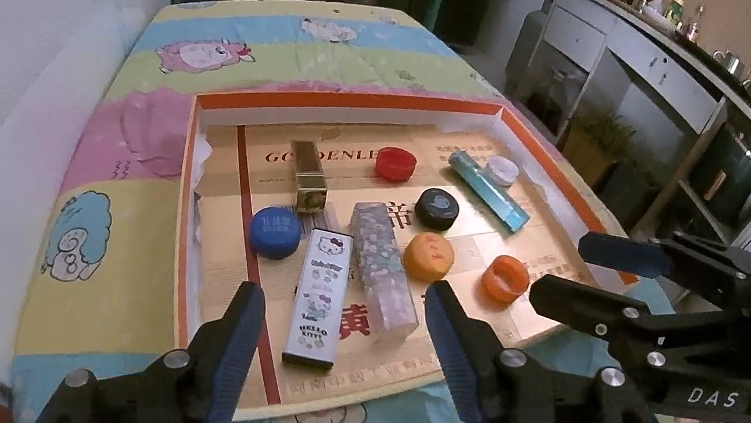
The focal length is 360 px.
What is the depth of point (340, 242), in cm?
20.0
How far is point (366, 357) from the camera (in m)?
0.169
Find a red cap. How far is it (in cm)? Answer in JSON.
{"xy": [395, 166], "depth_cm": 26.0}
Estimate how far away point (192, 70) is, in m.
0.351
